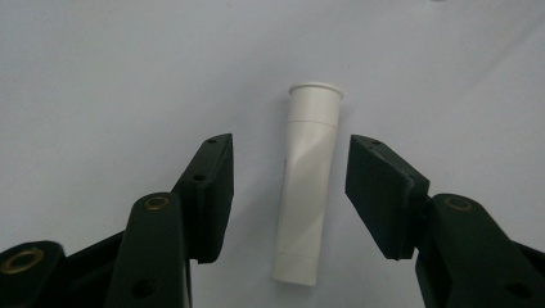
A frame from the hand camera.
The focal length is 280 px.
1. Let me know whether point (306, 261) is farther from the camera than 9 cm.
yes
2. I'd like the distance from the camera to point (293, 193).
approximately 12.7 cm
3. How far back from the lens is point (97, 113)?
approximately 15.8 cm
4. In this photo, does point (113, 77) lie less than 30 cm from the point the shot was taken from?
yes
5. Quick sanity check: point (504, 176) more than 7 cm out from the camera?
yes
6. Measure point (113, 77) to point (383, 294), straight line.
approximately 18.8 cm
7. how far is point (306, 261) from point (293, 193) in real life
approximately 3.0 cm
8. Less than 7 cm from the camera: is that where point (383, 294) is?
no
